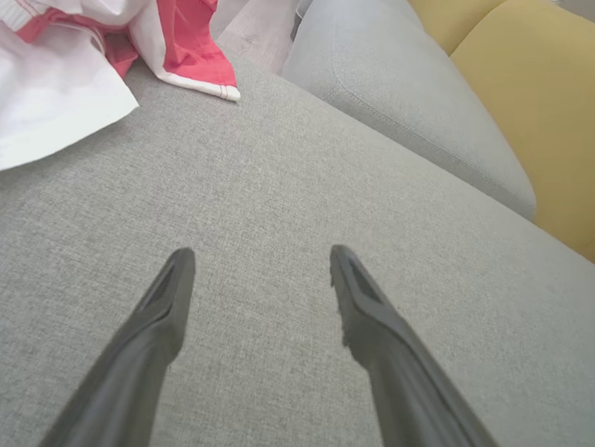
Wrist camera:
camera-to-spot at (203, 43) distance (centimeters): 33.8
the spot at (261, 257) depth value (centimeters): 20.8
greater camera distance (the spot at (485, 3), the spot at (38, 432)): spot at (485, 3)
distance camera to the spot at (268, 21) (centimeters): 173.9
